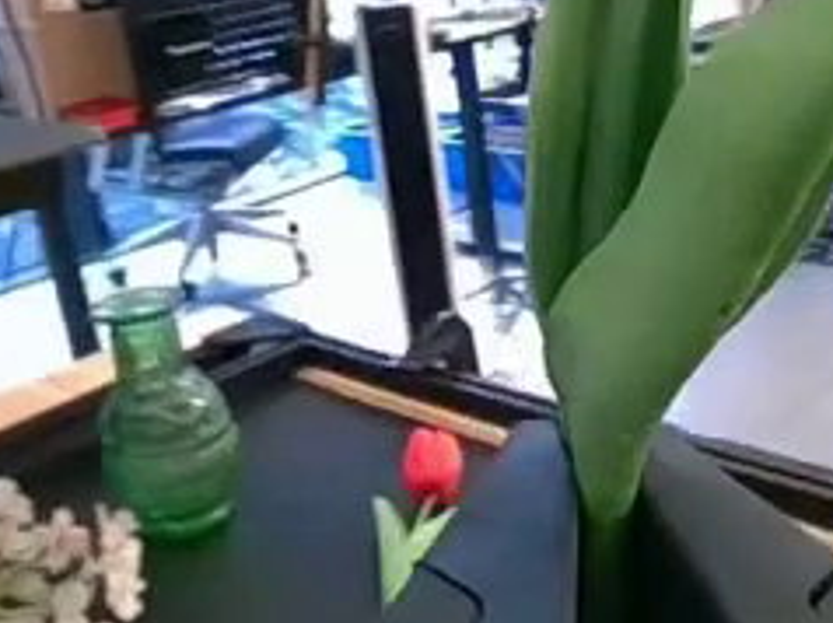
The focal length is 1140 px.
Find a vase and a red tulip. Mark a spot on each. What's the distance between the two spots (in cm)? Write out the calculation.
Vase: at (169, 435), depth ≈ 61.3 cm
Red tulip: at (435, 453), depth ≈ 64.1 cm
Offset across the image ≈ 14.3 cm
Depth offset = 64.1 − 61.3 = 2.8 cm
Total distance = √(offset across the image² + depth offset²) = √(14.3² + 2.8²) = 14.6 cm
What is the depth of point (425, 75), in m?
2.641
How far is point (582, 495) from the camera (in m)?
0.090
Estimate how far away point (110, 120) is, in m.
2.402
